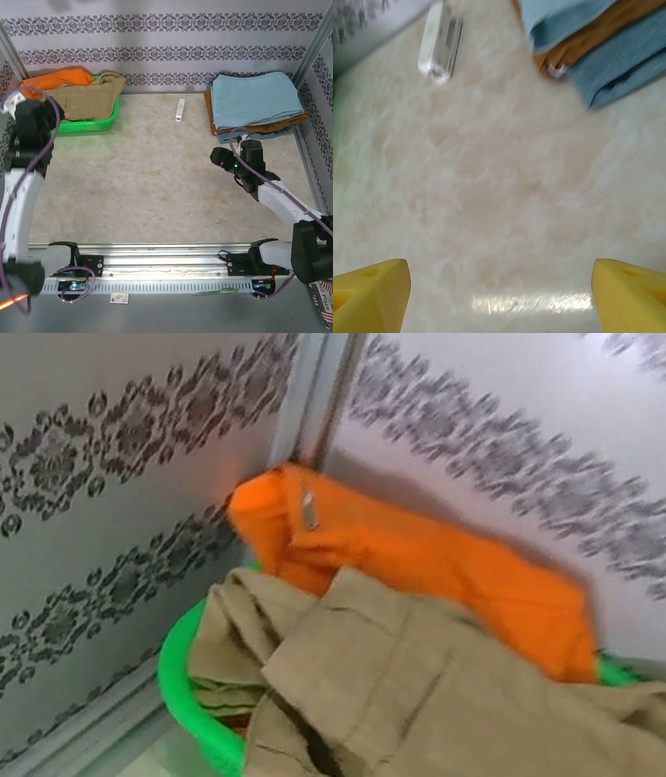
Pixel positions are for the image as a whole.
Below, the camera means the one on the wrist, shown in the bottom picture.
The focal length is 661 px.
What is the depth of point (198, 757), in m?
0.490
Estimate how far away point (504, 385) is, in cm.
46.4
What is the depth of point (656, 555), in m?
0.471
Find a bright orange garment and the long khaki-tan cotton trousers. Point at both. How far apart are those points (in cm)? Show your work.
Bright orange garment: at (431, 561), depth ≈ 49.9 cm
Long khaki-tan cotton trousers: at (481, 754), depth ≈ 43.7 cm
Difference in the image plane ≈ 13.7 cm
Depth difference = 49.9 - 43.7 = 6.2 cm
Straight-line distance = √(difference in the image plane² + depth difference²) = √(13.7² + 6.2²) = 15.0 cm
